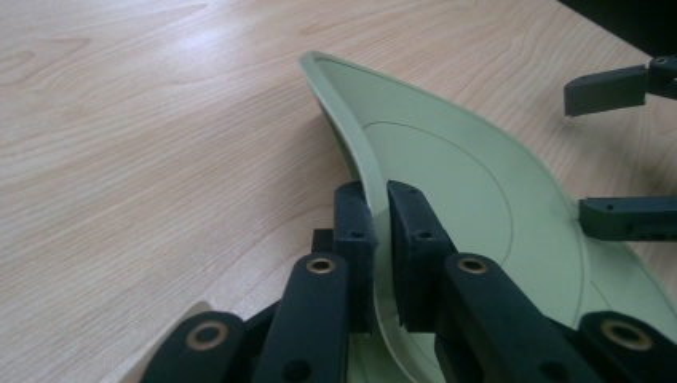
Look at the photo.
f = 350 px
the spot at (189, 200) z distance from camera (millimeters) ... 145
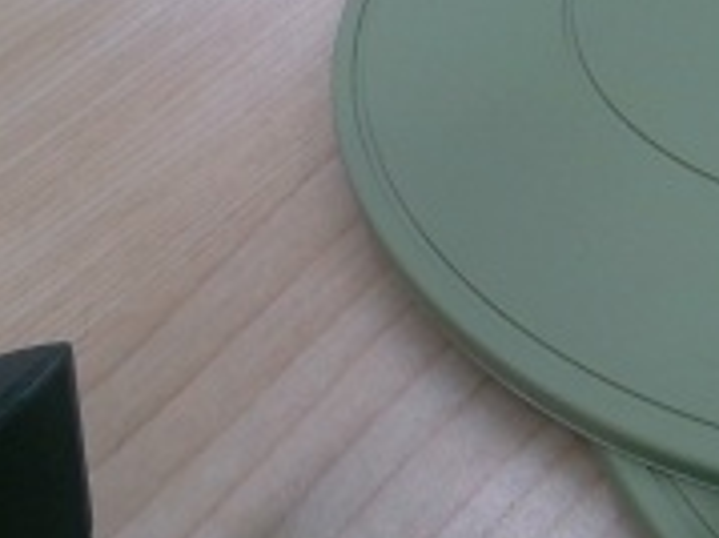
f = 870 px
the spot at (399, 242) z distance from camera (millimeters) ... 114
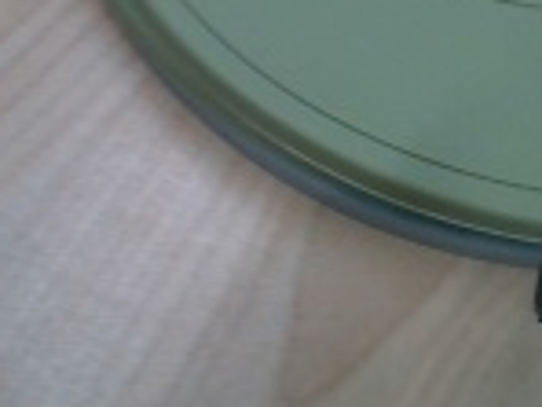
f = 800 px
the spot at (199, 243) z distance from camera (millimeters) ... 127
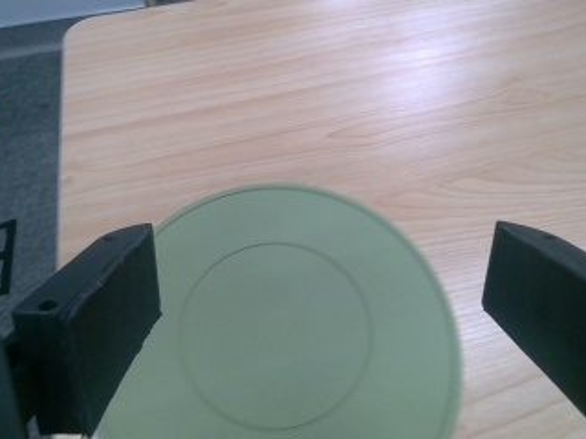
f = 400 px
the spot at (103, 176) z distance from camera (millimeters) ... 225
